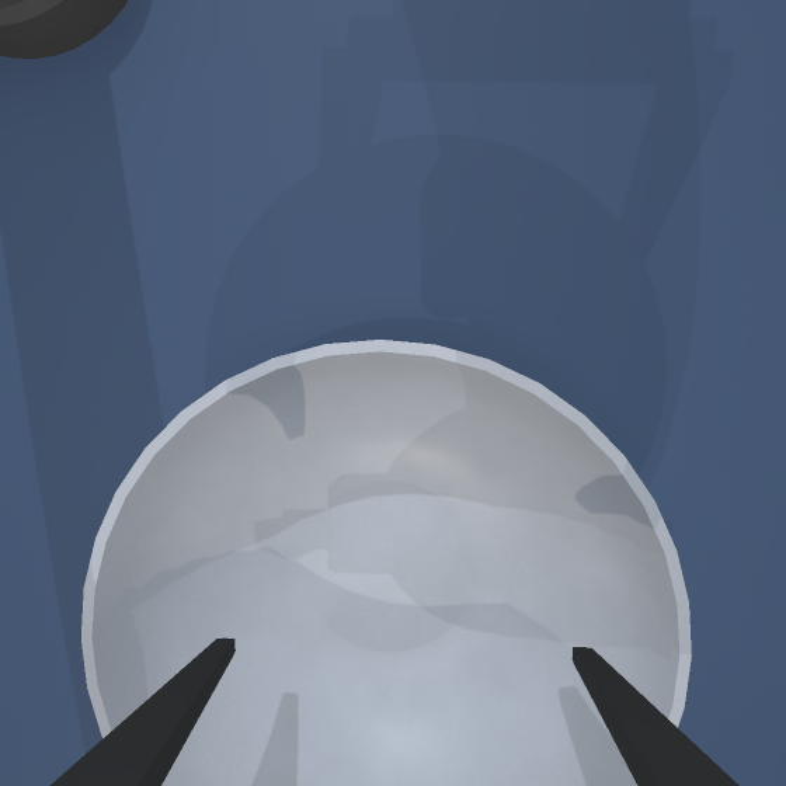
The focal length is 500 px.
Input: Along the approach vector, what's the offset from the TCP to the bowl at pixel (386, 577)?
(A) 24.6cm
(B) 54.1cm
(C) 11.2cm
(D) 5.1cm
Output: D
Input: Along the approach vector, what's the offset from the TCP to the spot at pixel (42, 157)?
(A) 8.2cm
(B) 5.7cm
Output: B
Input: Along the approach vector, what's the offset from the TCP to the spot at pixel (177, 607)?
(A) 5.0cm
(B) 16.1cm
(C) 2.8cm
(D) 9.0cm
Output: C
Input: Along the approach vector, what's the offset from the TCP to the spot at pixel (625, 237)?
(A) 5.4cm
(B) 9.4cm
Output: A
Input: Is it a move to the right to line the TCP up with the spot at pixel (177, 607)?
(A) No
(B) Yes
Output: A
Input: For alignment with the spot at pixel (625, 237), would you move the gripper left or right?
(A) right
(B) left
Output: A
